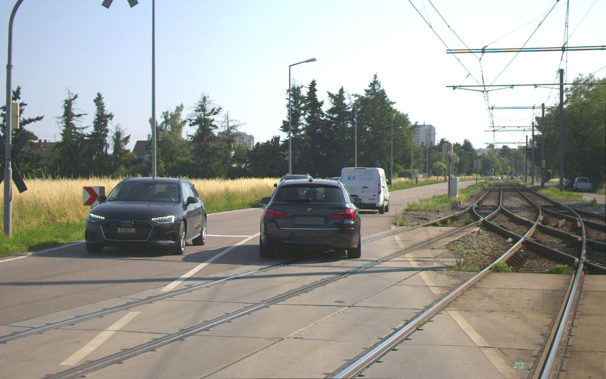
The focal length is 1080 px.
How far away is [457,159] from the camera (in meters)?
64.6

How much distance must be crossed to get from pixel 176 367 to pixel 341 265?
32.2 ft

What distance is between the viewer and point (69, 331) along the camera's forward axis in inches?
420

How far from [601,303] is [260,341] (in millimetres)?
5027

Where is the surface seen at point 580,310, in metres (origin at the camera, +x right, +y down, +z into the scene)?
(3.16, 1.40, 12.24)

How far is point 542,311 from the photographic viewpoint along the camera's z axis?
12214mm

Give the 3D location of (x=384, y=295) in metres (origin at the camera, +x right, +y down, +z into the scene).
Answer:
(1.06, 1.38, 13.69)

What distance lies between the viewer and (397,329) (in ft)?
35.3

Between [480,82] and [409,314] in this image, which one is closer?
[409,314]

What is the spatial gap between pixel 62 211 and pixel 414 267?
14.2 metres

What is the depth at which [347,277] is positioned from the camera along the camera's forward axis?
53.1ft

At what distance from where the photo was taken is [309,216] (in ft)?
61.1

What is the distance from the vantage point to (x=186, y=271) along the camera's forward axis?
16.8 meters

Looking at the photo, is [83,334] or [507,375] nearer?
[507,375]

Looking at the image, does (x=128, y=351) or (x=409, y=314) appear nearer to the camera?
(x=128, y=351)

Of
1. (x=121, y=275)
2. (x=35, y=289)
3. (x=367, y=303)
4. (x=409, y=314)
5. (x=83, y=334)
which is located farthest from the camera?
(x=121, y=275)

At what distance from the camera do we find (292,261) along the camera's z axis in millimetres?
19131

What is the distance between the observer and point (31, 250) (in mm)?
20055

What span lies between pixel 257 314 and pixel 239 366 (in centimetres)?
310

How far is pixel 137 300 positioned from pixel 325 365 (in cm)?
494

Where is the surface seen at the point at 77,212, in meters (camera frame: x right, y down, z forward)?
(-6.28, 0.75, 30.41)

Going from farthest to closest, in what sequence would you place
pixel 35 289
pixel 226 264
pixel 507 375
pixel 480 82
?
1. pixel 480 82
2. pixel 226 264
3. pixel 35 289
4. pixel 507 375

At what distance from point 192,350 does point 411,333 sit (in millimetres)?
2267
